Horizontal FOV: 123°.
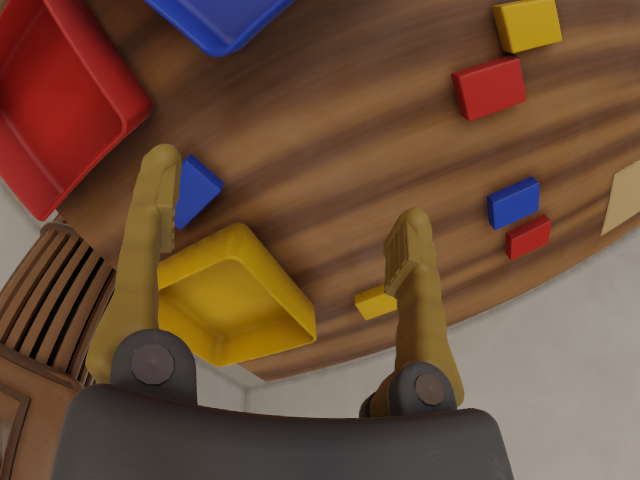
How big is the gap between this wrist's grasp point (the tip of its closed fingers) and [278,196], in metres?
0.103

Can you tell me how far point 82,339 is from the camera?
1.297ft

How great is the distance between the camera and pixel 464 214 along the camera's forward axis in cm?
25.8

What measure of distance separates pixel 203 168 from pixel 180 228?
0.187 ft

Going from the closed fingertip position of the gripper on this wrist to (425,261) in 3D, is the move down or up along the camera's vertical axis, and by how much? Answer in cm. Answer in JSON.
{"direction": "down", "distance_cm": 2.7}

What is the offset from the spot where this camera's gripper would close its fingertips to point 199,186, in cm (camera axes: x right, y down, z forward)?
(-7.6, -2.1, 7.2)

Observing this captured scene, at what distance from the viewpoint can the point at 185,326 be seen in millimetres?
305

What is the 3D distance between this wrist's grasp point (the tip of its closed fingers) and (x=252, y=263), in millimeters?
108

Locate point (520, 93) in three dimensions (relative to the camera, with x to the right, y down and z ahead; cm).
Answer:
(14.9, -10.9, 16.9)

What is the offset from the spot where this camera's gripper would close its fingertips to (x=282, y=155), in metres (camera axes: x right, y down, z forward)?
(-0.015, -0.043, 0.077)

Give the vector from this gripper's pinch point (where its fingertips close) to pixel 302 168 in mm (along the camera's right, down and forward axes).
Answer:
(0, -35, 85)

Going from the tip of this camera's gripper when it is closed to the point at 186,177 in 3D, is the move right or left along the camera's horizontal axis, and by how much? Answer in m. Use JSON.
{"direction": "left", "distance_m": 0.084}

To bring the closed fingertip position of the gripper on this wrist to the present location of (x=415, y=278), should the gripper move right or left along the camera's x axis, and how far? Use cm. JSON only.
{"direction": "right", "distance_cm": 4.8}

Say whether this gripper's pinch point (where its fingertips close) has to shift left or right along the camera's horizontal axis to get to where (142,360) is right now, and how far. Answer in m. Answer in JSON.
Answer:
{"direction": "left", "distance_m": 0.022}

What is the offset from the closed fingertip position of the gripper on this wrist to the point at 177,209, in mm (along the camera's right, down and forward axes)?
(-99, -6, 82)

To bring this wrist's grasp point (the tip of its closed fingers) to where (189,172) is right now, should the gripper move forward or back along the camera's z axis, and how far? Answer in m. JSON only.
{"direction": "forward", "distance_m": 0.064}

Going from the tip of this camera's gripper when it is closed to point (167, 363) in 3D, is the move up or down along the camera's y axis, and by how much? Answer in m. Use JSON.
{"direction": "down", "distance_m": 0.043}

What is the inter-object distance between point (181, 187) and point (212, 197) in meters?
0.025

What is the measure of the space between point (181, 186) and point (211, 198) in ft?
0.082

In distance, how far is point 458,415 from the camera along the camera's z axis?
0.050 metres
